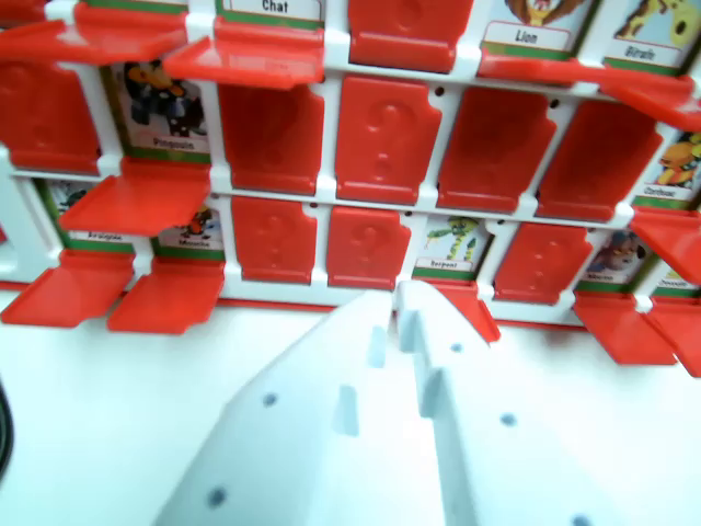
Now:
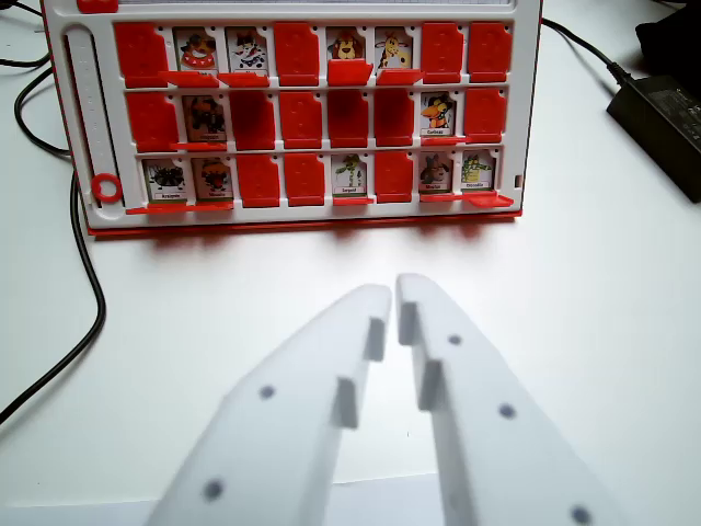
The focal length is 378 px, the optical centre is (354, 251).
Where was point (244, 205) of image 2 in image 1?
[245, 277]
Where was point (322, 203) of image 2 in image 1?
[391, 288]
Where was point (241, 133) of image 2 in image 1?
[245, 157]
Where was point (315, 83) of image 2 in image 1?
[445, 67]
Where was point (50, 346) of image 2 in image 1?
out of view
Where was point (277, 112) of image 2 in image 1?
[333, 120]
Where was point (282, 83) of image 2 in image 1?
[356, 57]
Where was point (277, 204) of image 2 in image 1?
[307, 282]
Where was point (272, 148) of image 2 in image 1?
[310, 193]
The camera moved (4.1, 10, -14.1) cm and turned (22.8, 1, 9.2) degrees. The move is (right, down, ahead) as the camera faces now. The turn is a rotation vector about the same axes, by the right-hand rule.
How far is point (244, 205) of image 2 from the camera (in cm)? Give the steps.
In image 1: (245, 277)
Lens distortion: small
With the camera's turn undone = (245, 277) rotated by (-22.8, -1, -9.2) degrees = (243, 463)
Parallax in y = 463 - 205 = 258 px
Pixels from centre = 463 - 251 = 212 px
Depth = (focal length * move down - pixels from centre * move ahead) / parallax = (378 * 10 - 212 * (-14.1)) / 258 = (3780 - (-2989.2)) / 258 = 6769.2 / 258 = 26.2 cm
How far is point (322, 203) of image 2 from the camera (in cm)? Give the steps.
In image 1: (391, 288)
Lens distortion: small
With the camera's turn undone = (391, 288) rotated by (-22.8, -1, -9.2) degrees = (408, 447)
Parallax in y = 447 - 203 = 244 px
Pixels from centre = 447 - 251 = 196 px
Depth = (focal length * move down - pixels from centre * move ahead) / parallax = (378 * 10 - 196 * (-14.1)) / 244 = (3780 - (-2763.6)) / 244 = 6543.6 / 244 = 26.8 cm
